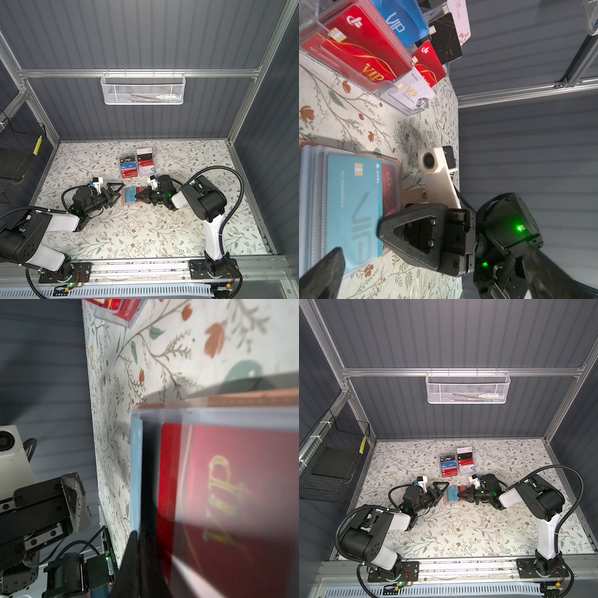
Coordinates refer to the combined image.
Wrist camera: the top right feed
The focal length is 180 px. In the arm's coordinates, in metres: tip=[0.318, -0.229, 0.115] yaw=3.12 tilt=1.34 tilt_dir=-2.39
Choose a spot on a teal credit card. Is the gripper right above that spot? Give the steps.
Teal credit card: at (353, 204)
Where the gripper would land: (304, 248)
Gap right in the picture: about 0.031 m
Gap up in the picture: about 0.028 m
Picture right, in the arm's axes = (cos(yaw), sin(yaw)) = (cos(3.12), sin(3.12)) = (-1.000, 0.022)
Picture up, in the arm's axes = (-sin(yaw), cos(yaw)) = (-0.022, -1.000)
Move = gap right * picture right + gap up * picture up = 0.031 * (-1.000, 0.022) + 0.028 * (-0.022, -1.000) = (-0.032, -0.027) m
New position = tip + move = (0.318, -0.229) + (-0.032, -0.027) = (0.286, -0.256) m
Length of the move = sqrt((-0.032)^2 + (-0.027)^2) = 0.042 m
Lined up (within 0.02 m)? 0.042 >= 0.02, so no
